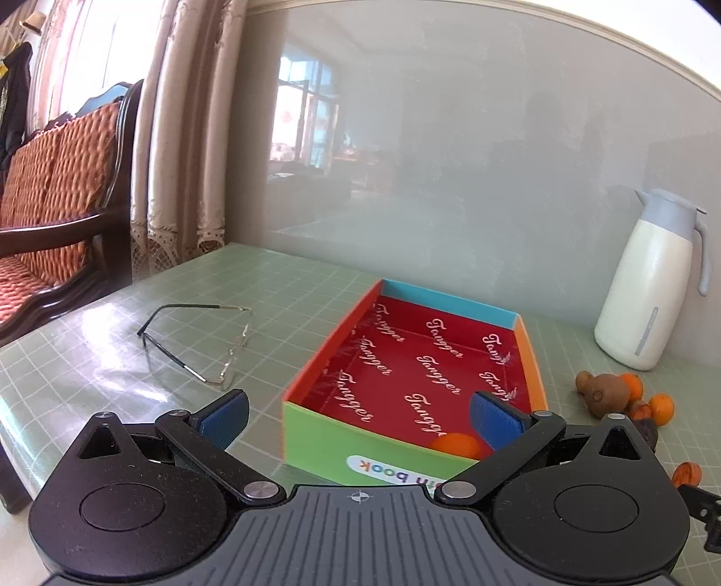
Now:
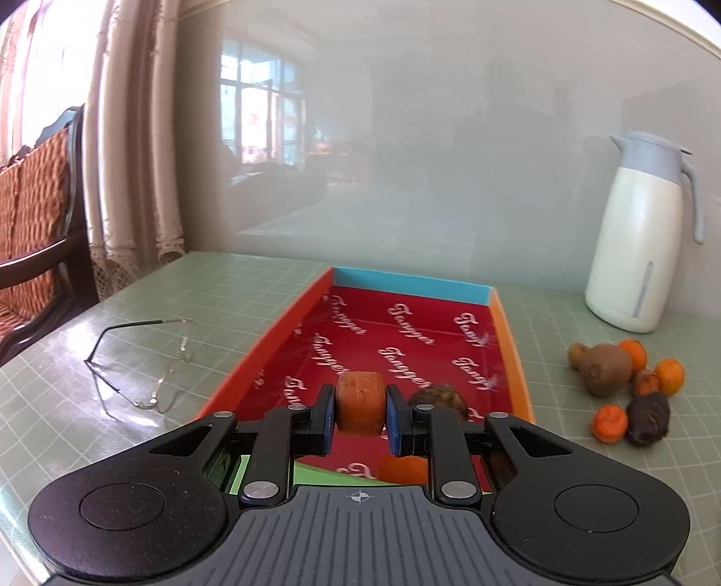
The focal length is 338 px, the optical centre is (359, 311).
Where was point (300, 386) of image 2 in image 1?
[350, 380]
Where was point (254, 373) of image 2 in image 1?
[323, 364]
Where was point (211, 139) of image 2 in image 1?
[263, 136]
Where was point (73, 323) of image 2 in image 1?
[116, 296]
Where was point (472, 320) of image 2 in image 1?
[497, 341]
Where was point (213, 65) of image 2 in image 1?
[273, 65]
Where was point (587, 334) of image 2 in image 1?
[593, 365]
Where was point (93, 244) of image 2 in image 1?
[135, 221]
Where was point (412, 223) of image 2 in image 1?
[446, 246]
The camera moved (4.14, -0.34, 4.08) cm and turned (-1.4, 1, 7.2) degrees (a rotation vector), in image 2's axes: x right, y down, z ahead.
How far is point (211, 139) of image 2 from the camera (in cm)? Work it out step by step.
Same point in image 1: (263, 136)
Lens distortion: too large to triangulate
Depth by eye: about 55.0 cm
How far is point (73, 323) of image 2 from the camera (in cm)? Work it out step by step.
Same point in image 1: (116, 296)
Lens distortion: too large to triangulate
Depth by eye: about 32.3 cm
